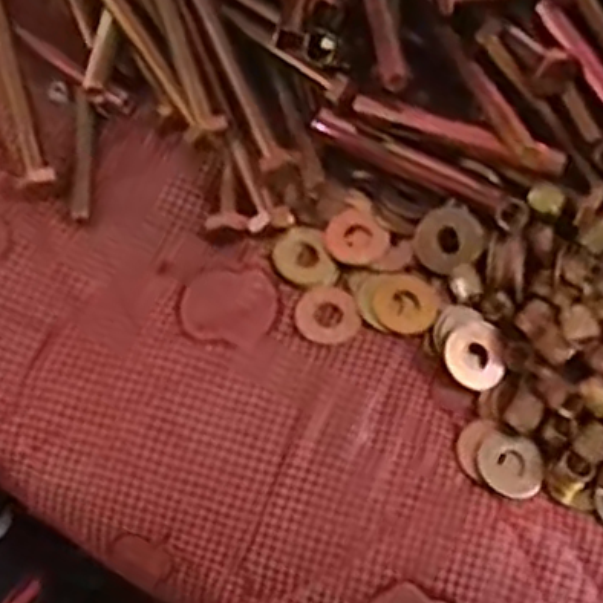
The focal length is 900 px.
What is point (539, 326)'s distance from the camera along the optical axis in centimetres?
32.5

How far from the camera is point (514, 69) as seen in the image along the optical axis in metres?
0.360

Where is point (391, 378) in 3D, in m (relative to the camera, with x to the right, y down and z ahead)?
(0.032, 0.028, 0.322)

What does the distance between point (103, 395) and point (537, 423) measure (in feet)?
0.501

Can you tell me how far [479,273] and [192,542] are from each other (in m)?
0.143

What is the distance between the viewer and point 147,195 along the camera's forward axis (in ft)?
1.156

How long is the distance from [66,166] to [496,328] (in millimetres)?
175

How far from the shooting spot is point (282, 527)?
0.303m

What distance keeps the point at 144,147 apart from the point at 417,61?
124 millimetres

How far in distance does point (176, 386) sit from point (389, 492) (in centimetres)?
8.2

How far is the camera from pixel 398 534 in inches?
11.74

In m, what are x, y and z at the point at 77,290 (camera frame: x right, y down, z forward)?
(-0.081, -0.004, 0.328)

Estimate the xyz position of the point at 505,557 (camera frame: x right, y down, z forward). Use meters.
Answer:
(0.069, 0.086, 0.296)

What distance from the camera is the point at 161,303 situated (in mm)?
329

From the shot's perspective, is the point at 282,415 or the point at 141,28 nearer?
the point at 282,415

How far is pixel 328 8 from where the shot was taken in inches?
12.62

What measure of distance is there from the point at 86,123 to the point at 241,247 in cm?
8.2

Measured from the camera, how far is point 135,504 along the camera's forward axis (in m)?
0.308

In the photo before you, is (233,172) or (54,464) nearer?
(54,464)

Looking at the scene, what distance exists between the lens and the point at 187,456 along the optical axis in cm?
30.8

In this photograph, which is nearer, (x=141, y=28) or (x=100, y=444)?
(x=100, y=444)
